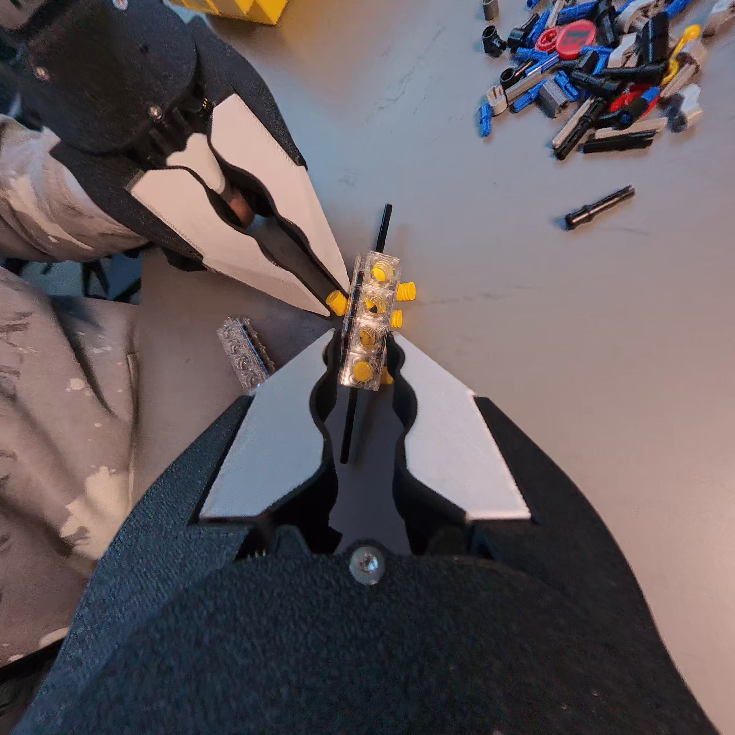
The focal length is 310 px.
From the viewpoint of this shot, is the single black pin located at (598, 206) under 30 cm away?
yes
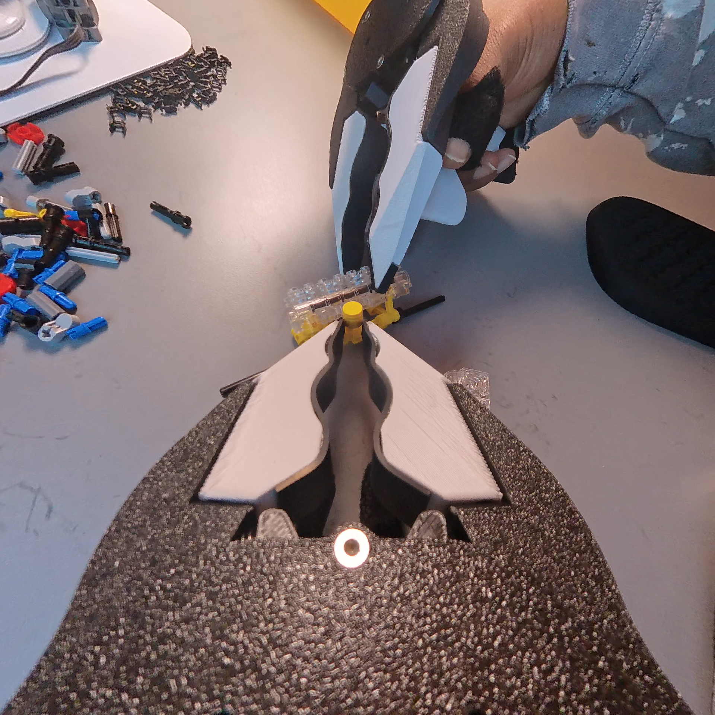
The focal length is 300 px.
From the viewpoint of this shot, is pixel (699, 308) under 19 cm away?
no
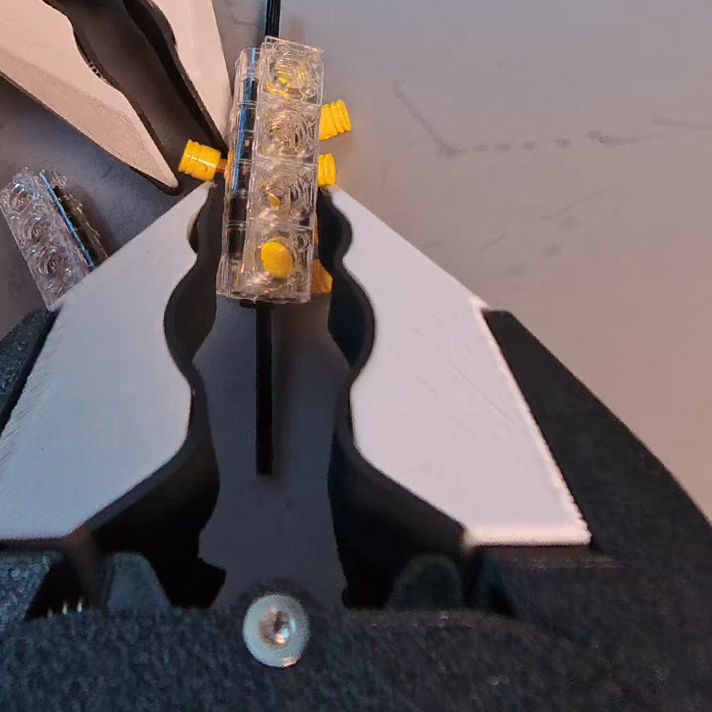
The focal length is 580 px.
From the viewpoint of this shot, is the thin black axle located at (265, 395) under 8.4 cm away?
no
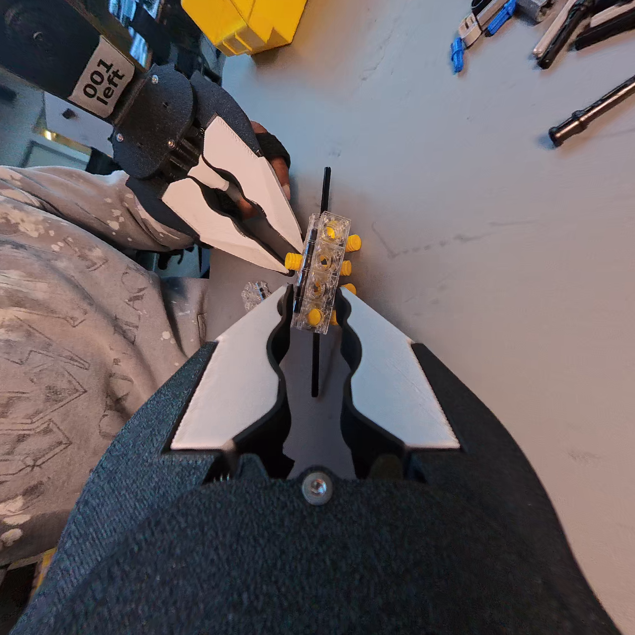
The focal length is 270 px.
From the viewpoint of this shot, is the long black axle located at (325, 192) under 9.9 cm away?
no
